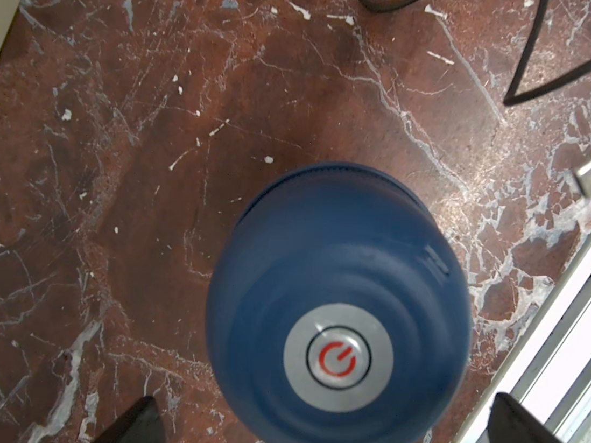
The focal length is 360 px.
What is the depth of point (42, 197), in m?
0.209
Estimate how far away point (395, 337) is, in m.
0.095
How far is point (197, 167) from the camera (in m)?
0.204
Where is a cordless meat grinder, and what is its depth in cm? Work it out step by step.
Pixel: (336, 312)
Opposite edges: (219, 260), (463, 373)
Apparent span = √((463 − 219)² + (373 − 260)²) = 269 px
True span ≈ 7.6 cm
Depth = focal length × true span ÷ apparent span = 360 × 7.6 ÷ 269 = 10.2 cm
